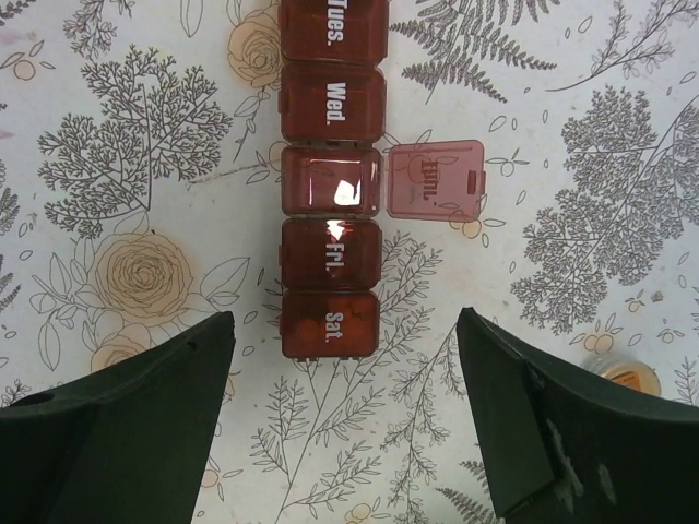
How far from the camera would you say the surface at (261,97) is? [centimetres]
Depth: 17.6 centimetres.
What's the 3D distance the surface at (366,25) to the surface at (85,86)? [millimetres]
Approximately 112 millimetres.
